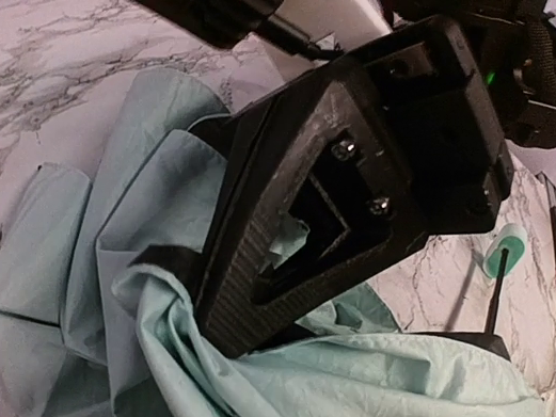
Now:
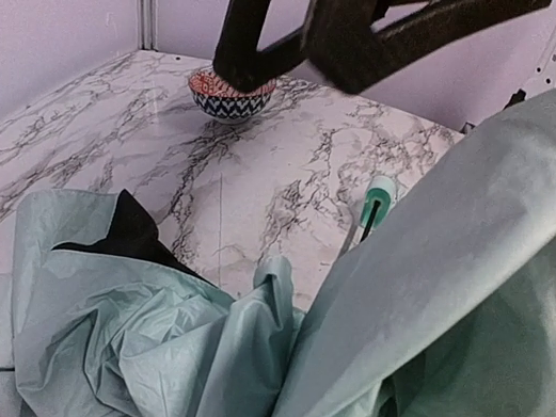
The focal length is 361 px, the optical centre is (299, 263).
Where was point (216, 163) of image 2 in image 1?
hidden
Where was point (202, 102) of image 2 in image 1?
hidden
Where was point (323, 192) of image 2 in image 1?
hidden
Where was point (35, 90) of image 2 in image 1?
out of view
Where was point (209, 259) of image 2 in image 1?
hidden
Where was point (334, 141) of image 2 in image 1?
hidden
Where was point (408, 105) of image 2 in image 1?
hidden
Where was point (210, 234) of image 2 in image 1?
hidden
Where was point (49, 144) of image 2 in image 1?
[139, 30]
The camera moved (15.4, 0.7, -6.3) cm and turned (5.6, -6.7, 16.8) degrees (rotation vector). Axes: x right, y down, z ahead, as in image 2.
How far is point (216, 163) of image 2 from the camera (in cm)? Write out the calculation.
In image 1: hidden, so can't triangulate
Depth by eye ≈ 39.5 cm
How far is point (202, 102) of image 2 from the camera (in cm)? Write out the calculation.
In image 1: hidden, so can't triangulate
Depth by eye ≈ 40.7 cm
